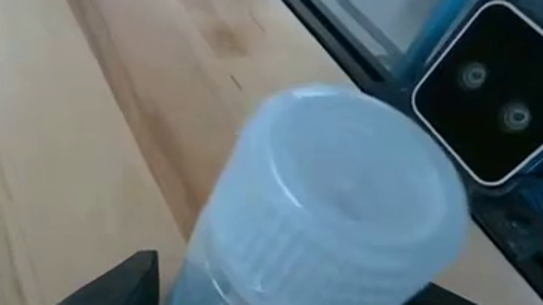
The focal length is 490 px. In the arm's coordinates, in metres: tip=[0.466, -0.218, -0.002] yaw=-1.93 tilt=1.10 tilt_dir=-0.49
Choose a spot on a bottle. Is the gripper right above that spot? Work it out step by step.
Bottle: at (334, 219)
Going straight down, the gripper lands at: (264, 276)
Gap right in the image ~ -0.006 m, after correcting for the viewing angle (in raw pixels, the point is right of the landing spot)
Gap up in the image ~ -0.020 m, after correcting for the viewing angle (in raw pixels, the point is above the landing spot)
Image right, in the arm's axes = (cos(yaw), sin(yaw)) = (cos(-1.93), sin(-1.93)) = (-0.352, -0.936)
Image up, in the arm's axes = (-sin(yaw), cos(yaw)) = (0.936, -0.352)
Move = gap right * image right + gap up * image up = -0.006 * (-0.352, -0.936) + (-0.020) * (0.936, -0.352) = (-0.017, 0.013) m
New position = tip + move = (0.466, -0.218) + (-0.017, 0.013) = (0.449, -0.205) m
Distance to move = sqrt((-0.017)**2 + 0.013**2) = 0.021 m
Lined up (within 0.02 m)? 0.021 >= 0.02, so no
